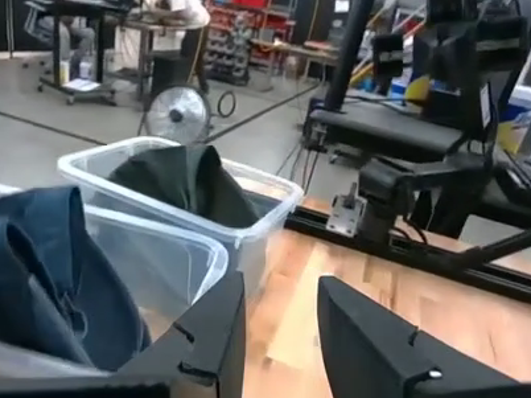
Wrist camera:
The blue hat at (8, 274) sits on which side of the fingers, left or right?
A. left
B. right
A

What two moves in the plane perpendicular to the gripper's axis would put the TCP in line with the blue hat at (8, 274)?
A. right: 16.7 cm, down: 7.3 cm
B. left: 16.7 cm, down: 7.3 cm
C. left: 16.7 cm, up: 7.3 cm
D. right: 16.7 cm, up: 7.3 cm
B

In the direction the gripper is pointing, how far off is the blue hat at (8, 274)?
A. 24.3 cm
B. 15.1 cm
B

